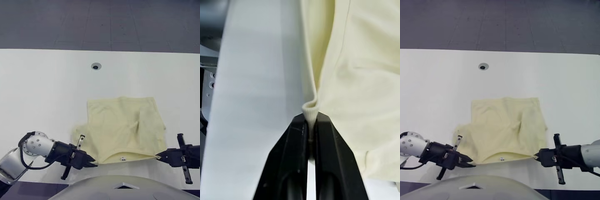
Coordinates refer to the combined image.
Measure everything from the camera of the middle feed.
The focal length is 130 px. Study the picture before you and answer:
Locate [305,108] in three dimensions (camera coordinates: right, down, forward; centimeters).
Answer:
(0.3, 0.5, 7.7)

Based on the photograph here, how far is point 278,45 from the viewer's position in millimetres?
146

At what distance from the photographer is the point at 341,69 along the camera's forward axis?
0.403 feet

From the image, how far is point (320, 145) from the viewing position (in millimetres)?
60

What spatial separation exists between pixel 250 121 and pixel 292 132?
86mm

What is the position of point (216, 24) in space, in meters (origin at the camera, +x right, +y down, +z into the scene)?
(-0.099, -0.089, 0.165)

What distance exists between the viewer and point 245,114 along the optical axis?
0.138m

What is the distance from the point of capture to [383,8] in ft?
0.490

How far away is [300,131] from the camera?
0.220ft

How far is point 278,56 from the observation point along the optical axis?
0.145m

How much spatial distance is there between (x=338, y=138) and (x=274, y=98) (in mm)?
94

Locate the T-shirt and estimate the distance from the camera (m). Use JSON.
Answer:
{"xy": [380, 83], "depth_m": 0.129}
